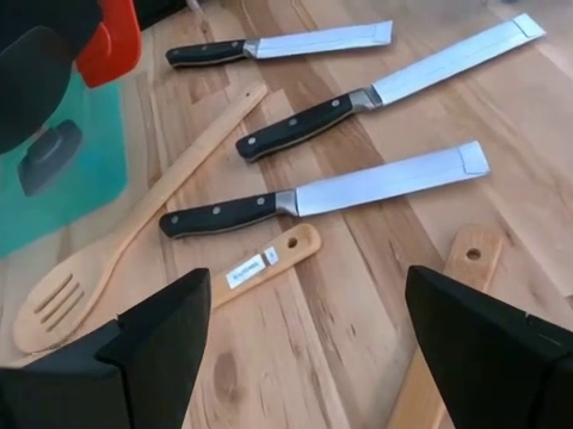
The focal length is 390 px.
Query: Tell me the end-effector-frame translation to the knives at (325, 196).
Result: The hand-frame displacement from the fingertips to the knives at (325, 196) is 0.9 inches right, 1.1 inches down and 6.5 inches forward.
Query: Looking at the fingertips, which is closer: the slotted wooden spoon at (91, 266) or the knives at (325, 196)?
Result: Between the knives at (325, 196) and the slotted wooden spoon at (91, 266), the end-of-arm tool is nearest to the knives.
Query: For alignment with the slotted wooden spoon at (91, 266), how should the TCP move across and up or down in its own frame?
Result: Aligning the claw with the slotted wooden spoon at (91, 266) in the gripper's frame takes 6.7 inches left and 3.9 inches down.
